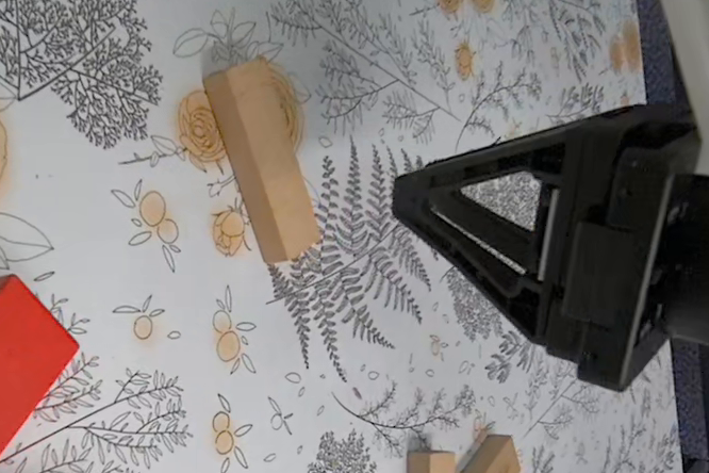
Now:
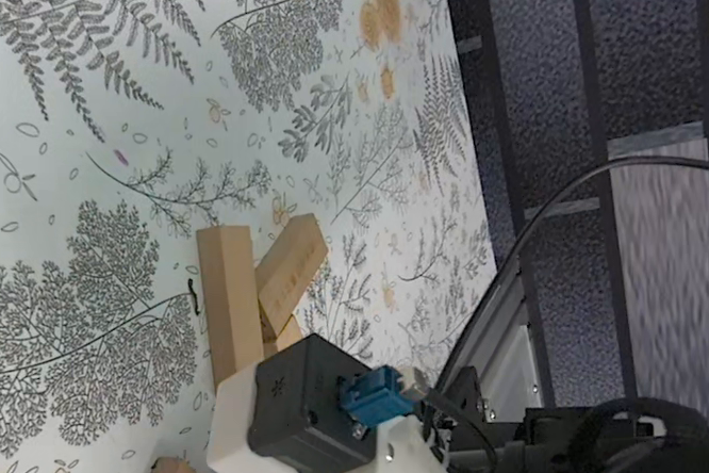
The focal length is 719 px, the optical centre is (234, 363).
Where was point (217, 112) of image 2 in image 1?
[437, 345]
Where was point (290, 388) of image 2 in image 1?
moved
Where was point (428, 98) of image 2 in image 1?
hidden
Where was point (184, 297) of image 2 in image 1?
out of view
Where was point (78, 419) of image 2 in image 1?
out of view
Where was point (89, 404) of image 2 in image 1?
out of view
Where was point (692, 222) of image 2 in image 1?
out of view
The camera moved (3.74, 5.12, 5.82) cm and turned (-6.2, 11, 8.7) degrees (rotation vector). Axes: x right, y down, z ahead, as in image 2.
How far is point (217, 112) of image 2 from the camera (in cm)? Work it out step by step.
In image 1: (437, 345)
Lens distortion: small, but non-square pixels can throw off triangulation
Depth ~ 35.3 cm
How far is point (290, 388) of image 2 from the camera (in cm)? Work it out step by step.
In image 1: it moved, so can't triangulate
Depth ~ 21.7 cm
